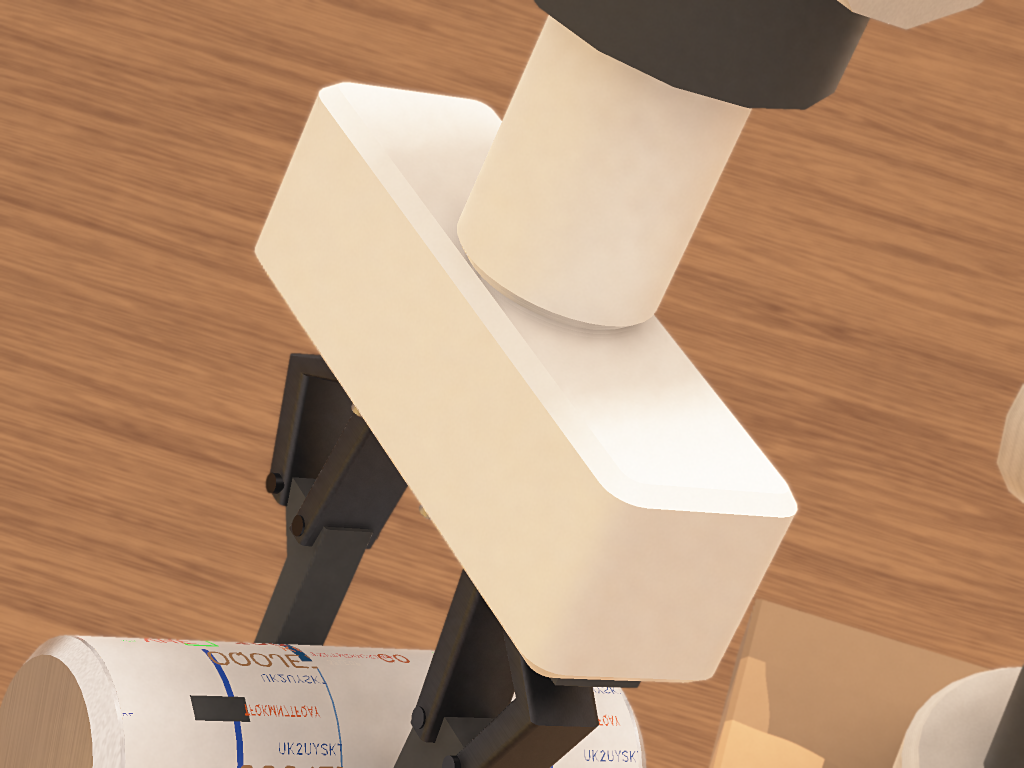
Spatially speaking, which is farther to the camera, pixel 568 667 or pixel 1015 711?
pixel 1015 711

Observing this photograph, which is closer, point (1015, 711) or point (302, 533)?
point (302, 533)

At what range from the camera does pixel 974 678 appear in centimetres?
114.2

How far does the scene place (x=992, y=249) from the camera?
248.0cm

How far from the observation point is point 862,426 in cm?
230.0

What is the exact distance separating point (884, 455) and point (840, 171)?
297 mm

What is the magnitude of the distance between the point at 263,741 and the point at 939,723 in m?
0.408

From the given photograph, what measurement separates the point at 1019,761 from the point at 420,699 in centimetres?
37.9

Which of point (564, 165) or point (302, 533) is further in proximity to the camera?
point (302, 533)

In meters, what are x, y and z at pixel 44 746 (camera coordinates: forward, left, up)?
(0.756, 0.094, -0.073)

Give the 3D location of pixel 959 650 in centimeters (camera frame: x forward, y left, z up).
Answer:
(215.5, -25.6, -15.2)

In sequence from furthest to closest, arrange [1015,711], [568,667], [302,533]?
[1015,711] > [302,533] > [568,667]

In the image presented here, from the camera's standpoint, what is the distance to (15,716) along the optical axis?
767 millimetres

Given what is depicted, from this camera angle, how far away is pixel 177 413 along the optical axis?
2.171m

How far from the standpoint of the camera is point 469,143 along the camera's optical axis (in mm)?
775

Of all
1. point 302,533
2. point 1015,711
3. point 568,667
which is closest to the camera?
point 568,667

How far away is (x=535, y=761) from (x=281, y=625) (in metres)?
0.090

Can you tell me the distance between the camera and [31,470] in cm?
210.6

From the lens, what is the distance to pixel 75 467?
2115 mm

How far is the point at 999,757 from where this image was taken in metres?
1.099

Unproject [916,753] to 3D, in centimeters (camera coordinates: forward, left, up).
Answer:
(111.1, -11.9, -10.9)

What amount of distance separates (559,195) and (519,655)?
8.9 cm

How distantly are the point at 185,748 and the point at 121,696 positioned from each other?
17 millimetres
